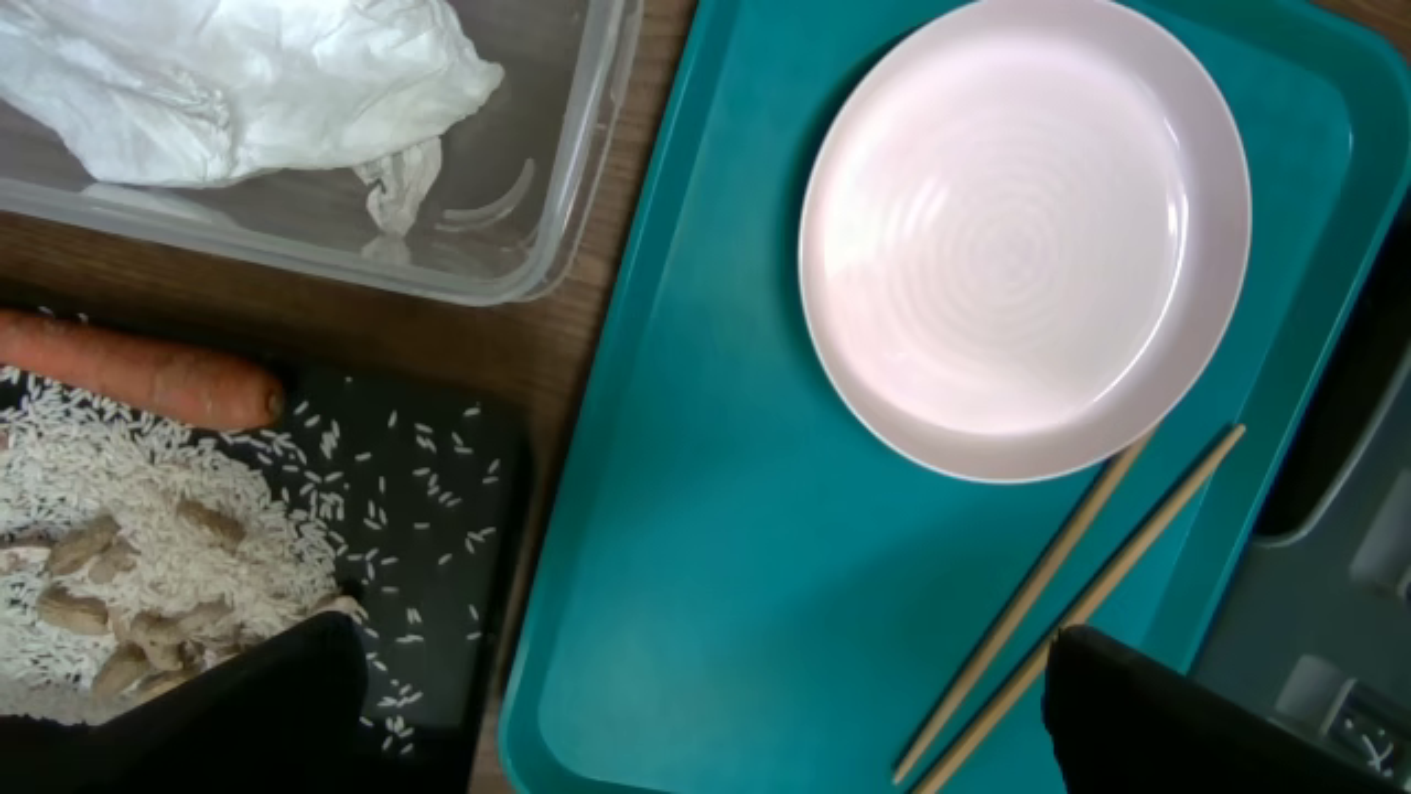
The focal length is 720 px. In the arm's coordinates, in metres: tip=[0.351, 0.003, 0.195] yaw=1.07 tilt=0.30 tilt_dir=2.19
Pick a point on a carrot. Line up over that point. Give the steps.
Carrot: at (184, 382)
Spot straight below the gripper: (639, 393)
Error right in the picture: about -0.156 m
Error up in the picture: about 0.010 m
Picture right, in the arm's axes = (cos(yaw), sin(yaw)) = (cos(1.07), sin(1.07)) = (0.480, 0.877)
Picture up, in the arm's axes = (-sin(yaw), cos(yaw)) = (-0.877, 0.480)
Move = error right * picture right + error up * picture up = -0.156 * (0.480, 0.877) + 0.010 * (-0.877, 0.480) = (-0.084, -0.132) m
Goal = tip + move = (0.351, 0.003) + (-0.084, -0.132) = (0.267, -0.129) m
Length of the move = sqrt((-0.084)^2 + (-0.132)^2) = 0.156 m
Lined up before the move (within 0.02 m)? 0.156 >= 0.02, so no
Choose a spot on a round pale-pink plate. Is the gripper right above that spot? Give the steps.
Round pale-pink plate: at (1026, 230)
Spot straight below the gripper: (639, 393)
Error right in the picture: about 0.157 m
Error up in the picture: about 0.067 m
Picture right, in the arm's axes = (cos(yaw), sin(yaw)) = (cos(1.07), sin(1.07)) = (0.480, 0.877)
Picture up, in the arm's axes = (-sin(yaw), cos(yaw)) = (-0.877, 0.480)
Move = error right * picture right + error up * picture up = 0.157 * (0.480, 0.877) + 0.067 * (-0.877, 0.480) = (0.017, 0.170) m
Goal = tip + move = (0.351, 0.003) + (0.017, 0.170) = (0.368, 0.173) m
Length of the move = sqrt(0.017^2 + 0.170^2) = 0.171 m
Lined up (within 0.02 m)? 0.171 >= 0.02, so no
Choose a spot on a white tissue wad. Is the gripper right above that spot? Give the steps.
White tissue wad: at (192, 91)
Spot straight below the gripper: (639, 393)
Error right in the picture: about -0.137 m
Error up in the picture: about 0.102 m
Picture right, in the arm's axes = (cos(yaw), sin(yaw)) = (cos(1.07), sin(1.07)) = (0.480, 0.877)
Picture up, in the arm's axes = (-sin(yaw), cos(yaw)) = (-0.877, 0.480)
Move = error right * picture right + error up * picture up = -0.137 * (0.480, 0.877) + 0.102 * (-0.877, 0.480) = (-0.155, -0.071) m
Goal = tip + move = (0.351, 0.003) + (-0.155, -0.071) = (0.196, -0.068) m
Length of the move = sqrt((-0.155)^2 + (-0.071)^2) = 0.170 m
Lined up (within 0.02 m)? 0.170 >= 0.02, so no
